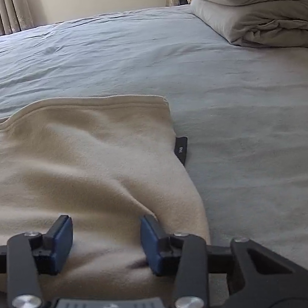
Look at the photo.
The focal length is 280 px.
Q: Give an estimate of the distance between the black tag seen at (x=182, y=147) and pixel (x=15, y=145). (Unit: mm)
A: 169 mm.
Q: What's the distance from my viewpoint to pixel (x=190, y=110), in mm?
A: 314 mm.
Q: How far is pixel (x=273, y=50) located from pixel (x=251, y=278), in mm?
A: 534 mm.
Q: For this photo, is pixel (x=251, y=278) or pixel (x=273, y=50) closer to the camera?
A: Pixel (x=251, y=278).
Q: Taking depth into account, what's the distance between pixel (x=268, y=67) and pixel (x=290, y=163), in mm?
A: 251 mm.
Q: Check which of pixel (x=15, y=145) and pixel (x=290, y=163) is farther from the camera.
A: Pixel (x=15, y=145).
Q: Checking: how far is pixel (x=190, y=110) from pixel (x=140, y=175), in mm?
A: 160 mm.
